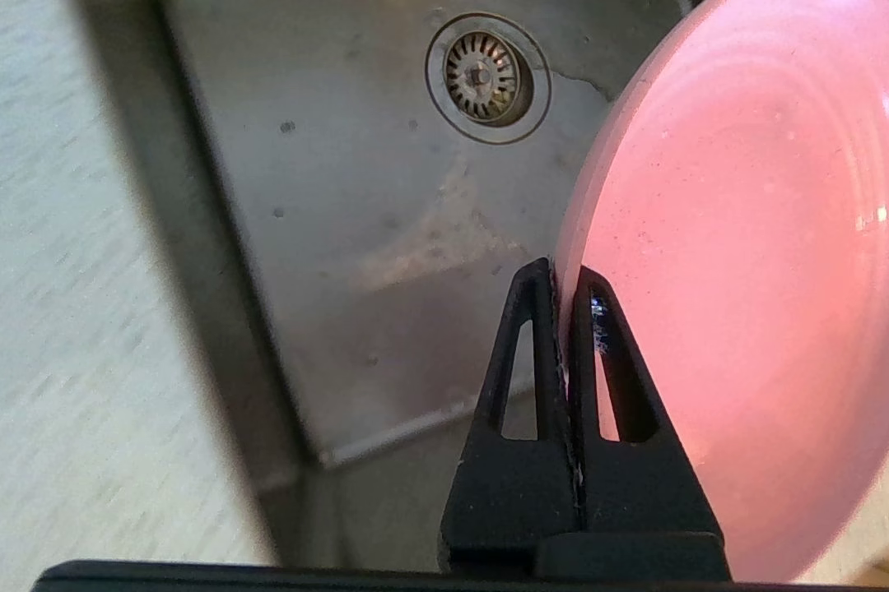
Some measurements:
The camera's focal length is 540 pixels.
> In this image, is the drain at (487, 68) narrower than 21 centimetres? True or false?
true
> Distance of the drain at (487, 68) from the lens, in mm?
450
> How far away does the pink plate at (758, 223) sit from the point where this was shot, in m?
0.176
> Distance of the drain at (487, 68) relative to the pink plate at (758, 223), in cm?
33.7
